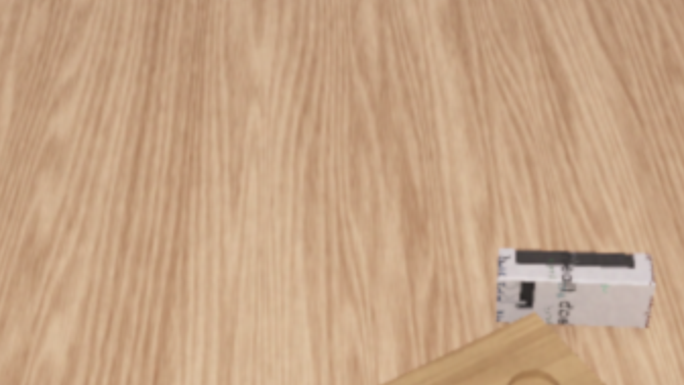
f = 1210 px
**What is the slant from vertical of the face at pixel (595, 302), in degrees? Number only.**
0

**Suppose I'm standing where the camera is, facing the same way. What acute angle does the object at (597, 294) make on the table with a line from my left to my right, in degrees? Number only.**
6

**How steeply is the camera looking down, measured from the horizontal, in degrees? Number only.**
40

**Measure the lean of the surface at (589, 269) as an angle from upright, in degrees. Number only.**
89

